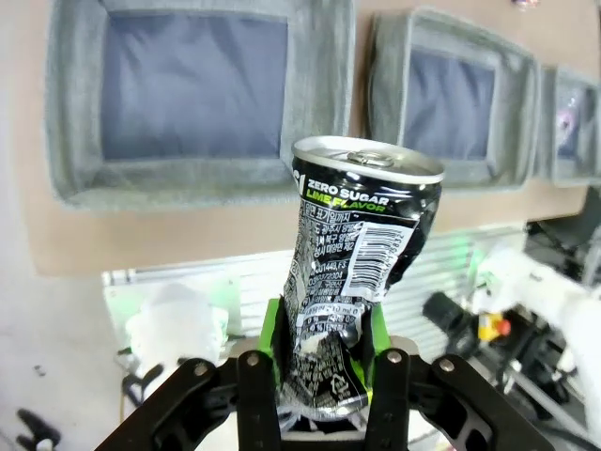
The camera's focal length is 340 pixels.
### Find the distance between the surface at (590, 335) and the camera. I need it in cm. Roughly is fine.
49 centimetres

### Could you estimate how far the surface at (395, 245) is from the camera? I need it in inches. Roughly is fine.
4 inches

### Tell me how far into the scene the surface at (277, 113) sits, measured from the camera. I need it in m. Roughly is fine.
0.37 metres

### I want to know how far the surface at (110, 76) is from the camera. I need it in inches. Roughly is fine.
11 inches

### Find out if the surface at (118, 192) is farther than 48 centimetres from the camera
no

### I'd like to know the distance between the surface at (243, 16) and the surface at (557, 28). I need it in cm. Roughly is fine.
66 centimetres

